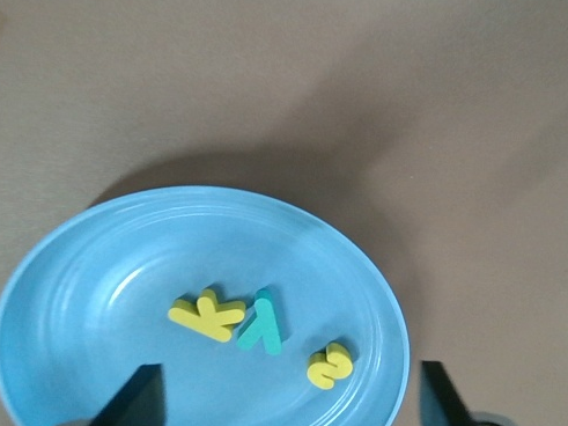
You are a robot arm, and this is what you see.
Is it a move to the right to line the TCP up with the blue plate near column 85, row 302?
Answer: No
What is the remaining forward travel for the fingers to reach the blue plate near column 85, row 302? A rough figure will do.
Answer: 6 centimeters
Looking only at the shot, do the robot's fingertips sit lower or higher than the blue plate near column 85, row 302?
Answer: Lower
